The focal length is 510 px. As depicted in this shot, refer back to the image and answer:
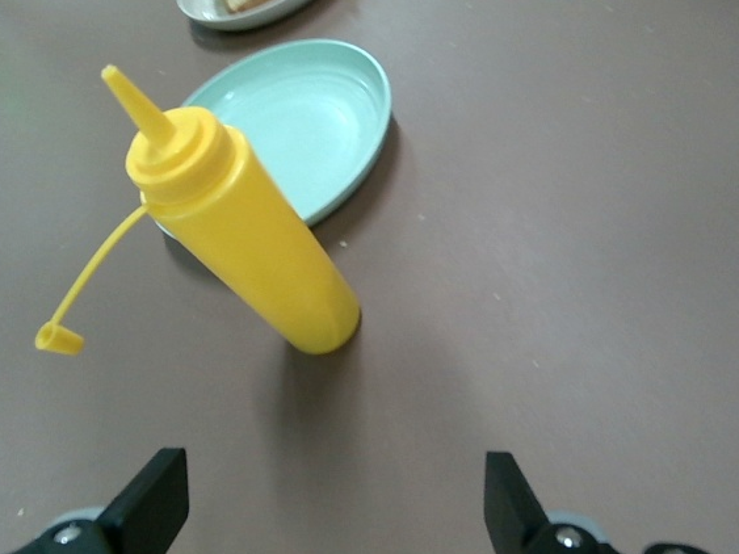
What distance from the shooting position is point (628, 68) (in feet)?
1.065

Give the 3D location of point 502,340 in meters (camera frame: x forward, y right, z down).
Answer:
(0.263, 0.069, 0.033)

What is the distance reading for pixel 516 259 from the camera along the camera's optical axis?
0.932 feet

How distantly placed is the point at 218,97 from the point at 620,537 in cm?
41.3

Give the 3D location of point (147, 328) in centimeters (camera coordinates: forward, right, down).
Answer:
(34.9, -15.2, 3.6)

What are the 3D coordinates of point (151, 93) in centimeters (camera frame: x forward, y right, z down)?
(50.3, -21.6, -18.1)

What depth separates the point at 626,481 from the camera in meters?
0.214

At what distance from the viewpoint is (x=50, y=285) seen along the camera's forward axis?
1.337ft

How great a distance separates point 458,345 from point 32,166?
0.478 meters

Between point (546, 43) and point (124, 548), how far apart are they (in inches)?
15.01

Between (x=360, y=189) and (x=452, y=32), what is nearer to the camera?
(x=360, y=189)

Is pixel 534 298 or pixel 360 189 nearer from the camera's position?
pixel 534 298

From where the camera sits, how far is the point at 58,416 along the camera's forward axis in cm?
33.6

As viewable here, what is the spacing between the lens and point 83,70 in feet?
1.896

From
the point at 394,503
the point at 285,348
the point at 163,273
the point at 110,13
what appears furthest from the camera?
the point at 110,13

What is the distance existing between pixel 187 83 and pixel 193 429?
13.62 inches

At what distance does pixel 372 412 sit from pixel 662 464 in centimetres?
13.4

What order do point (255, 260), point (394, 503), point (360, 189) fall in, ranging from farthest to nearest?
point (360, 189) → point (394, 503) → point (255, 260)

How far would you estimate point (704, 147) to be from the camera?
0.917 feet

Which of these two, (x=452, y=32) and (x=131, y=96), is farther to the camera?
(x=452, y=32)

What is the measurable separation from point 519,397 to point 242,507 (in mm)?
153

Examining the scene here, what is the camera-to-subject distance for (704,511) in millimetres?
201

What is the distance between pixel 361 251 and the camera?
0.322 metres
